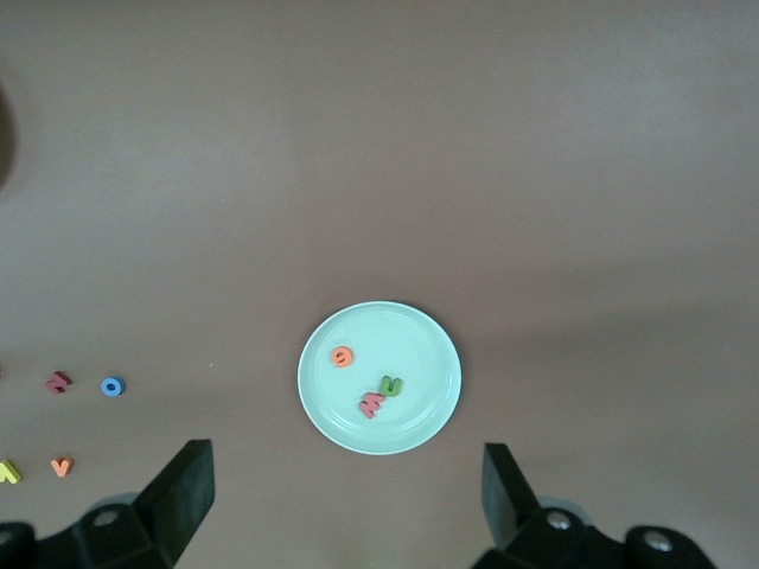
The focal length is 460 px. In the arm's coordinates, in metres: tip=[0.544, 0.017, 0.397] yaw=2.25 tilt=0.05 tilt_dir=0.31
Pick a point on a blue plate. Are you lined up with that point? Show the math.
Blue plate: pixel (394, 340)
Spot straight below the gripper: (376, 282)
Gap right in the picture ≈ 0.021 m
Gap up in the picture ≈ -0.072 m
Picture right, in the arm's axes = (cos(yaw), sin(yaw)) = (cos(2.25), sin(2.25)) = (-0.628, 0.778)
Picture up, in the arm's axes = (-sin(yaw), cos(yaw)) = (-0.778, -0.628)
Move = gap right * picture right + gap up * picture up = 0.021 * (-0.628, 0.778) + (-0.072) * (-0.778, -0.628) = (0.043, 0.062) m
Goal = tip + move = (0.544, 0.017) + (0.043, 0.062) = (0.587, 0.079) m
Distance to move = sqrt(0.043^2 + 0.062^2) = 0.075 m
Lined up (within 0.02 m)? 0.075 >= 0.02, so no
